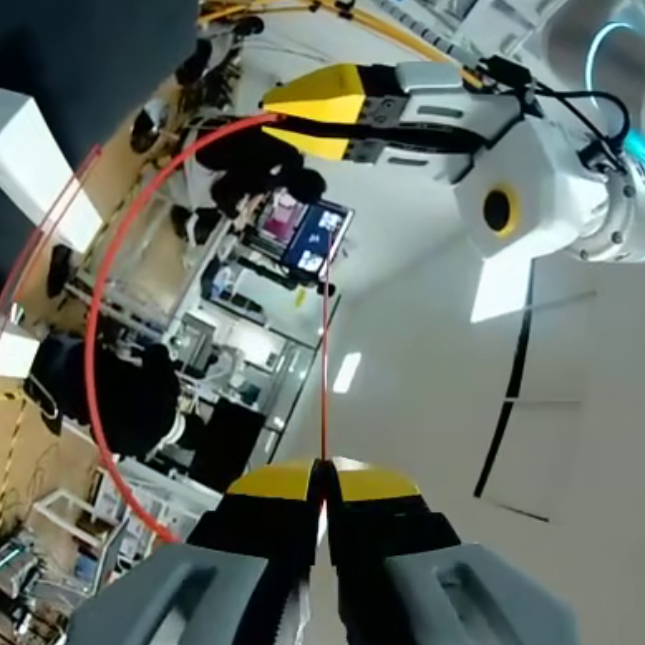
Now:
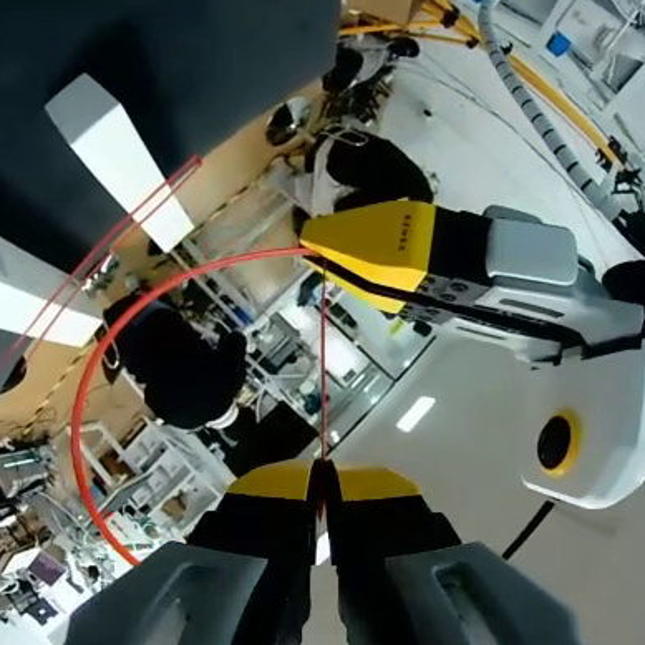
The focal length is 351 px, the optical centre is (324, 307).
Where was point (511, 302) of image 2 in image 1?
[425, 109]
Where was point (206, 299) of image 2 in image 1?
[115, 325]
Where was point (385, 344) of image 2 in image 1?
[294, 318]
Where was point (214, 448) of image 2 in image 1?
[173, 474]
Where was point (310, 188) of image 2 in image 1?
[185, 182]
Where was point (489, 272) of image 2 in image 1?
[405, 89]
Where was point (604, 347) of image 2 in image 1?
[500, 133]
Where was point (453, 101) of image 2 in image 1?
[303, 67]
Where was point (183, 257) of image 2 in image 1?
[82, 290]
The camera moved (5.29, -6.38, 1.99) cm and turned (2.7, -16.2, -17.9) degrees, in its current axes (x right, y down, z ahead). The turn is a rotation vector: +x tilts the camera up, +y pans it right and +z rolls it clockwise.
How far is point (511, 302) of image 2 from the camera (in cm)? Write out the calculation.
In image 1: (425, 109)
Lens distortion: too large to triangulate
Depth by eye ≈ 10.8 cm
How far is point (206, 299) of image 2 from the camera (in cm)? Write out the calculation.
In image 1: (115, 325)
Lens distortion: too large to triangulate
Depth by eye ≈ 280.2 cm
